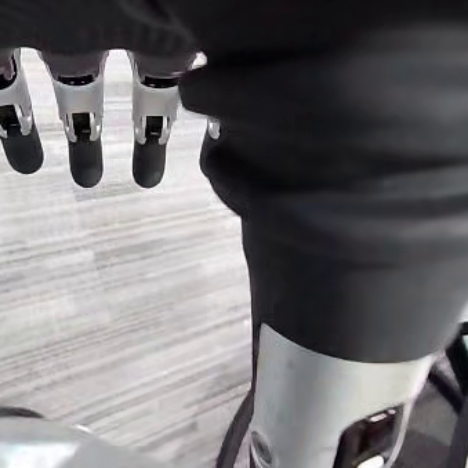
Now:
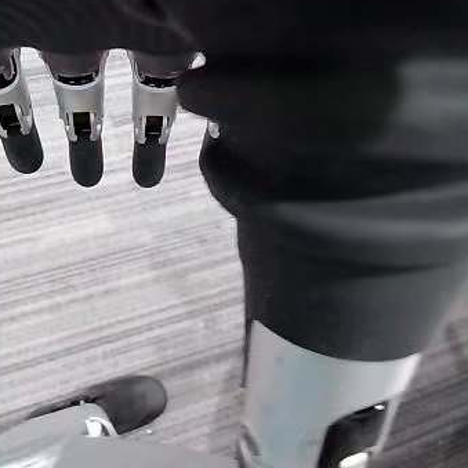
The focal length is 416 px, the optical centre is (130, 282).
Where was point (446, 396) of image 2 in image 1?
hidden
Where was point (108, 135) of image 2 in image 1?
[73, 209]
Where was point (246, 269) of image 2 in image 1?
on the gripper
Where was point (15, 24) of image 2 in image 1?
on the gripper
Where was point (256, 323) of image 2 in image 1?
on the gripper
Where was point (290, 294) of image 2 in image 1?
on the gripper
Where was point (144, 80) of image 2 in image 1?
on the gripper
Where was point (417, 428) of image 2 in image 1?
out of view
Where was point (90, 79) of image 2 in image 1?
on the gripper
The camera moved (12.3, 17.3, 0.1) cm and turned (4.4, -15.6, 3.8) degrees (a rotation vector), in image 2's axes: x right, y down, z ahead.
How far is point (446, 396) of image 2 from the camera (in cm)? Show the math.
In image 1: hidden, so can't triangulate
Depth ≈ 59.8 cm
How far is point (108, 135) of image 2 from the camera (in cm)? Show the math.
In image 1: (73, 209)
Lens distortion: small
Without the rotation = (73, 209) rotated by (-4.4, 15.6, -3.8) degrees = (183, 242)
Shift in y = 242 − 135 = 107 px
Pixels from centre = 242 − 282 = -40 px
Depth = (focal length × move down − pixels from centre × move ahead) ÷ shift = (416 × 17.3 − (-40) × 0.1) ÷ 107 = (7196.8 − (-4)) ÷ 107 = 7200.8 ÷ 107 = 67.3 cm
